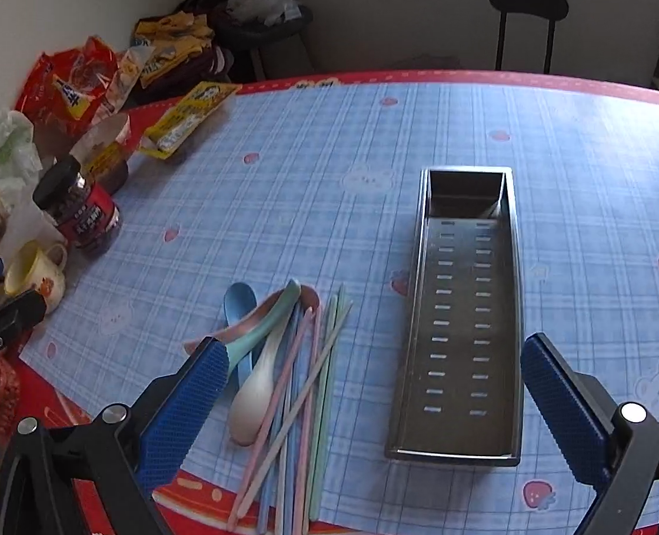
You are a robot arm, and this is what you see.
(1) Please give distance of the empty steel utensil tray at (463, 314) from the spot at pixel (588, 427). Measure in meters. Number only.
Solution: 0.256
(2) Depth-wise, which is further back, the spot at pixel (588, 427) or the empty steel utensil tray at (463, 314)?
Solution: empty steel utensil tray at (463, 314)
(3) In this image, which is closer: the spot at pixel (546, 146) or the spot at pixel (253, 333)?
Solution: spot at pixel (253, 333)
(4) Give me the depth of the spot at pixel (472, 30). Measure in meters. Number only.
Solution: 0.987
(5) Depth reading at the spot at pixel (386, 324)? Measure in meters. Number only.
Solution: 0.328
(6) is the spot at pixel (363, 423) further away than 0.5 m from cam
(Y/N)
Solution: N
